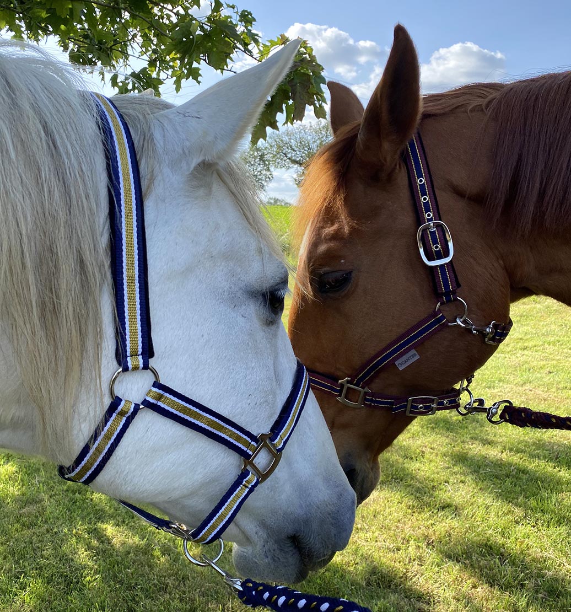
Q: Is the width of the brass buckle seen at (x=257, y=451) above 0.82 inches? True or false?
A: true
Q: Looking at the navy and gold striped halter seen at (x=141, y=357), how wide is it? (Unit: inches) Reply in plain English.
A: The real-world width of the navy and gold striped halter seen at (x=141, y=357) is close to 10.8 inches.
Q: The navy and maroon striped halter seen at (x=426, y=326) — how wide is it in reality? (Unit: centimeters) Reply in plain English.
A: Edge to edge, the navy and maroon striped halter seen at (x=426, y=326) spans 33.2 centimeters.
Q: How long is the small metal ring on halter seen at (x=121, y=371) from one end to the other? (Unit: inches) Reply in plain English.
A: The length of the small metal ring on halter seen at (x=121, y=371) is about 2.0 inches.
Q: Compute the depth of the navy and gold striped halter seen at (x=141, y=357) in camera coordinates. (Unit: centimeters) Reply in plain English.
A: From the viewpoint of this photo, the navy and gold striped halter seen at (x=141, y=357) is 60.4 centimeters away.
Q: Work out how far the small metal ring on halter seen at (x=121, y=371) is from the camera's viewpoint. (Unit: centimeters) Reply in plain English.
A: From the lens, the small metal ring on halter seen at (x=121, y=371) is about 60.3 centimeters away.
